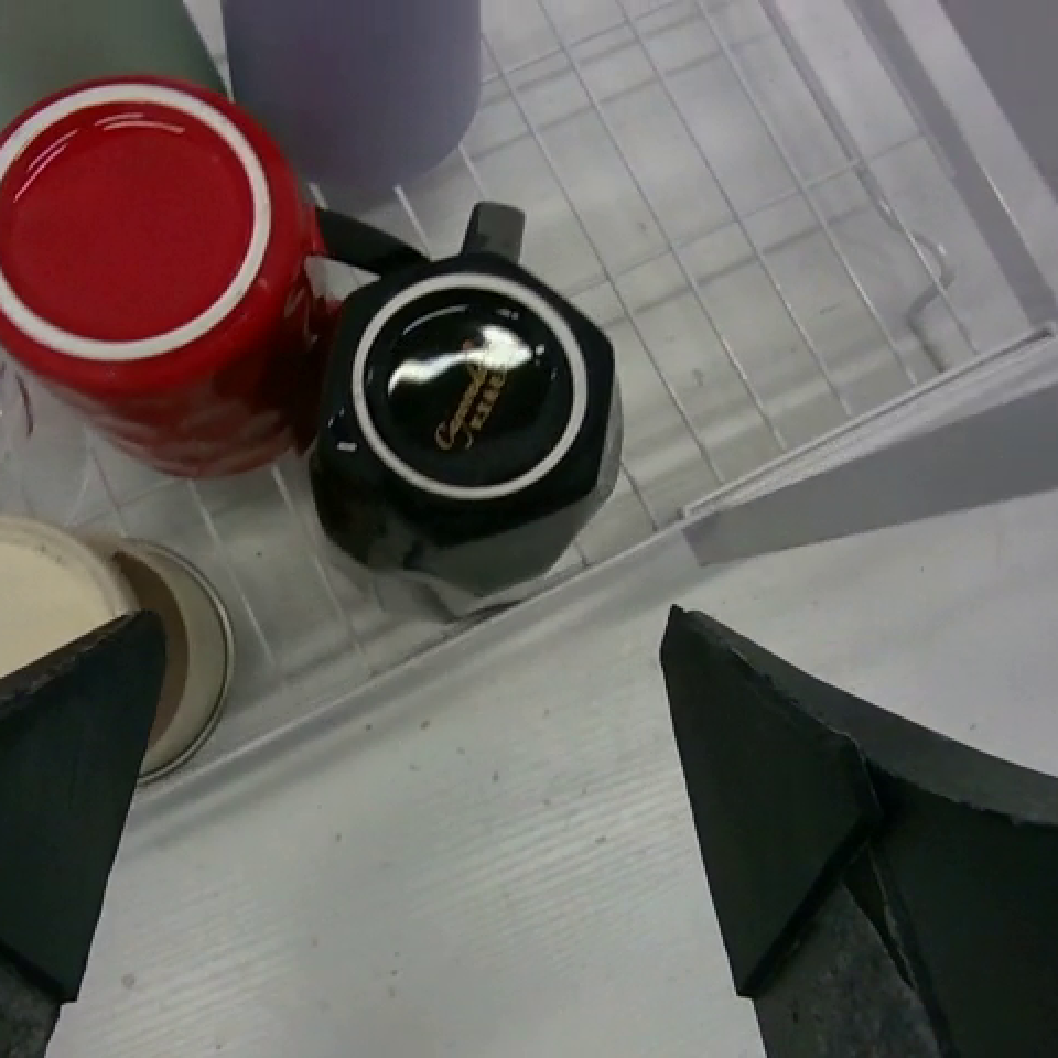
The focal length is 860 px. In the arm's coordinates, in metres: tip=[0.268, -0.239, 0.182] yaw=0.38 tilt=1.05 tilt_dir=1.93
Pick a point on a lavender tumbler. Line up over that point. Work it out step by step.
Lavender tumbler: at (362, 87)
Where the gripper would land: (408, 701)
Error right in the image ≈ -0.015 m
Error up in the image ≈ 0.172 m
Image right, in the arm's axes = (cos(yaw), sin(yaw)) = (cos(0.38), sin(0.38)) = (0.929, 0.371)
Image up, in the arm's axes = (-sin(yaw), cos(yaw)) = (-0.371, 0.929)
Move = error right × image right + error up × image up = -0.015 × (0.929, 0.371) + 0.172 × (-0.371, 0.929) = (-0.078, 0.154) m
Goal = tip + move = (0.268, -0.239) + (-0.078, 0.154) = (0.190, -0.085) m
Distance to move = √((-0.078)² + 0.154²) = 0.173 m
Already lined up (within 0.02 m)? 0.173 ≥ 0.02, so no
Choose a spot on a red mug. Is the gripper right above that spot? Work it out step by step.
Red mug: at (142, 236)
Where the gripper would land: (408, 701)
Error right in the image ≈ -0.063 m
Error up in the image ≈ 0.102 m
Image right, in the arm's axes = (cos(yaw), sin(yaw)) = (cos(0.38), sin(0.38)) = (0.929, 0.371)
Image up, in the arm's axes = (-sin(yaw), cos(yaw)) = (-0.371, 0.929)
Move = error right × image right + error up × image up = -0.063 × (0.929, 0.371) + 0.102 × (-0.371, 0.929) = (-0.096, 0.071) m
Goal = tip + move = (0.268, -0.239) + (-0.096, 0.071) = (0.172, -0.168) m
Distance to move = √((-0.096)² + 0.071²) = 0.119 m
Lined up (within 0.02 m)? 0.119 ≥ 0.02, so no
